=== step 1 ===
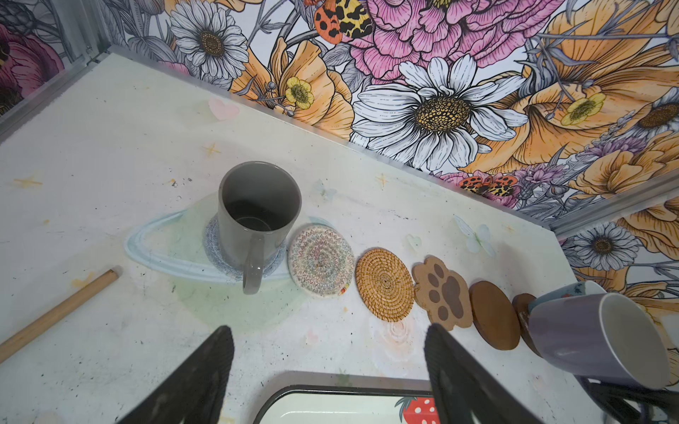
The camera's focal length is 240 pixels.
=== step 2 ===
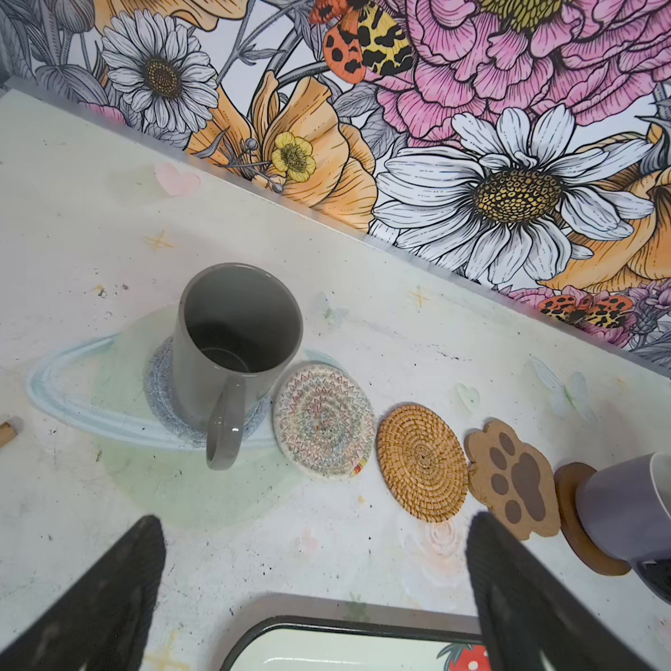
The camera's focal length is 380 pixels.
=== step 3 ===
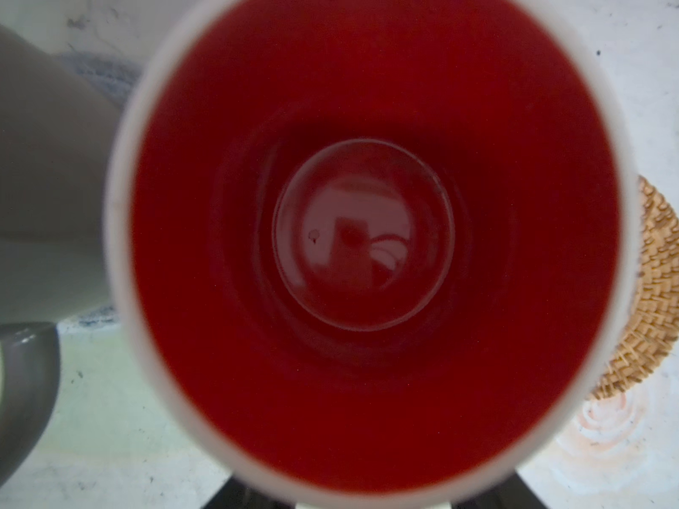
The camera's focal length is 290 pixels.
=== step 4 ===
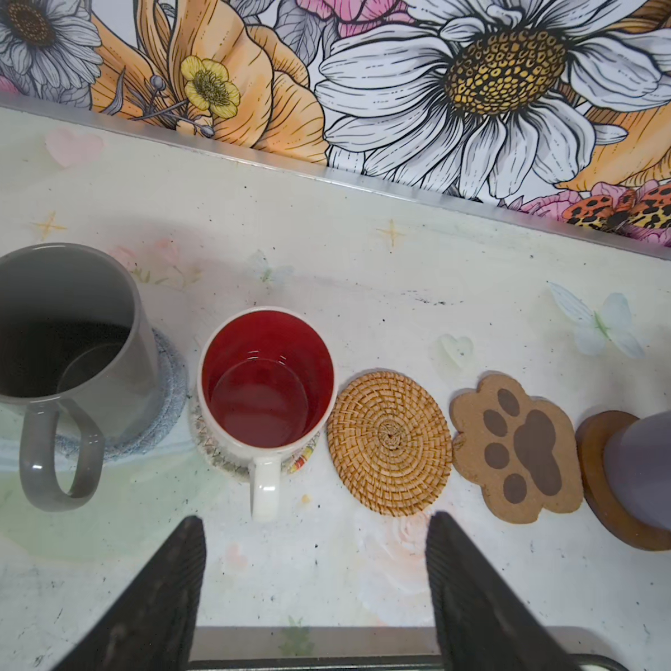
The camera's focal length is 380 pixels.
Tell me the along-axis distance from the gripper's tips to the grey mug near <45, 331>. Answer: 0.15 meters
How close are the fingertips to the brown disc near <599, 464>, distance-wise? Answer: 0.35 meters
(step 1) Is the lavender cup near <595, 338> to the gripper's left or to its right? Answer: Right
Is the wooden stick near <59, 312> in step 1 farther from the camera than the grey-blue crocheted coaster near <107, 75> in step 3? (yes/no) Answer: Yes
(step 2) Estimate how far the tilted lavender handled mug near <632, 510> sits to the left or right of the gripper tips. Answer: Right: 0.31 meters
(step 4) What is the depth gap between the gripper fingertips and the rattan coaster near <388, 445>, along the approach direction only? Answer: 0.17 meters
